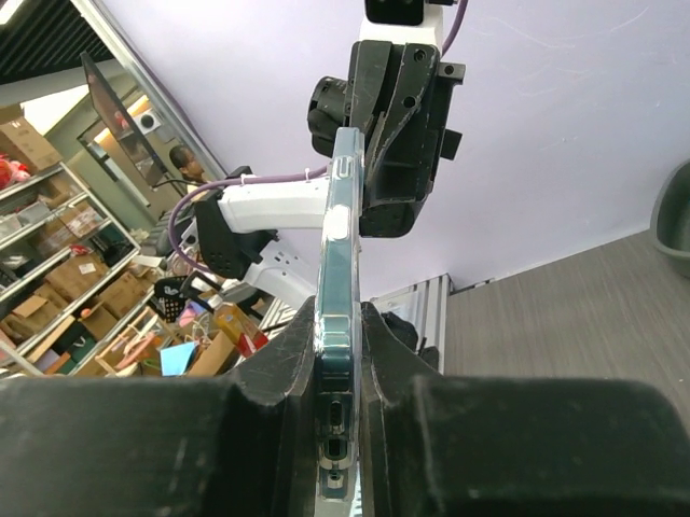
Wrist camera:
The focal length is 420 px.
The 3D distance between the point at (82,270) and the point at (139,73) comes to 341 centimetres.
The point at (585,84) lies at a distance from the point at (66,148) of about 441 centimetres.
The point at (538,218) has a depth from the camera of 77 centimetres.
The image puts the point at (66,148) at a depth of 384 centimetres.
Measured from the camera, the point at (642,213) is 73 centimetres away.
